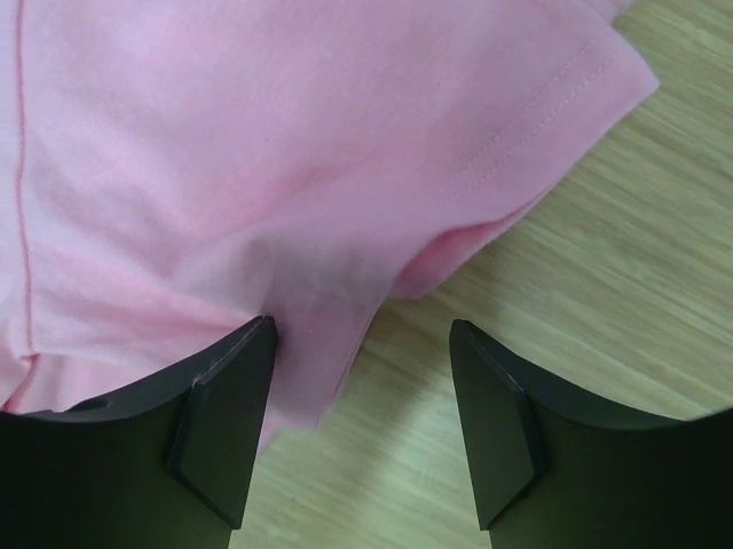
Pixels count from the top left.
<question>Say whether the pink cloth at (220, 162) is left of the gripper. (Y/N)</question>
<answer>Y.</answer>
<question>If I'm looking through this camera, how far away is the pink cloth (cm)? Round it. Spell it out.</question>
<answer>Fifteen centimetres.</answer>
